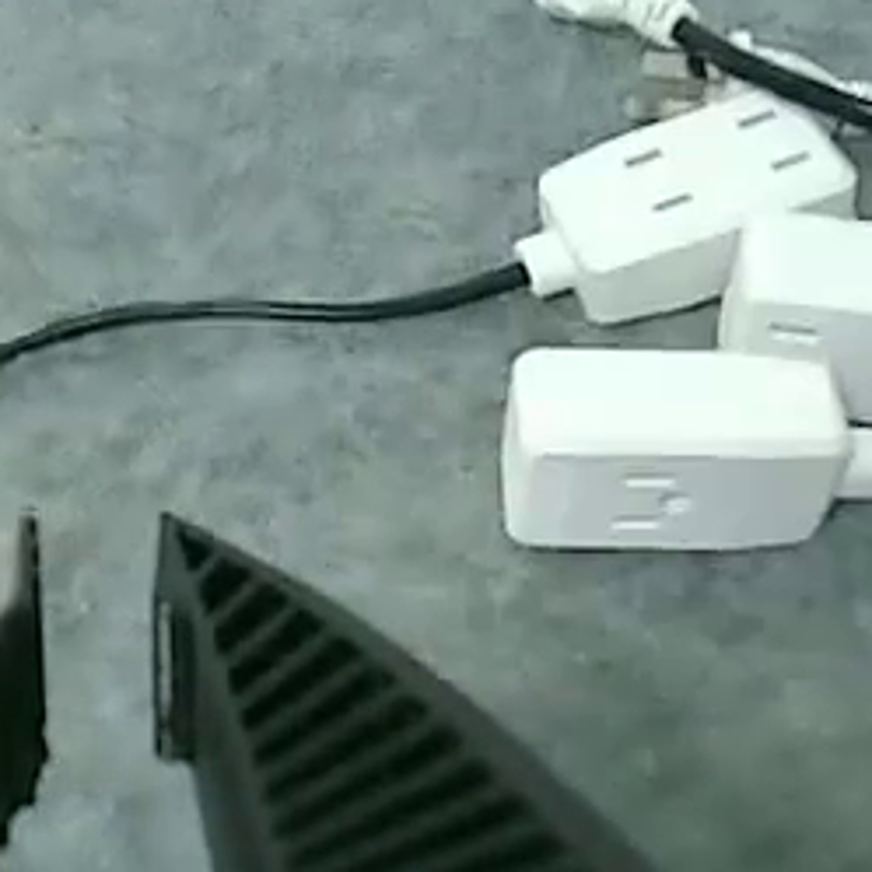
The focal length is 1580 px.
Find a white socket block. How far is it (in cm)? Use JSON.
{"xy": [646, 215], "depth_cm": 27.8}
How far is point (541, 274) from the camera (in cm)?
28.6
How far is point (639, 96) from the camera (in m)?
0.323
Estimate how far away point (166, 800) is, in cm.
24.6
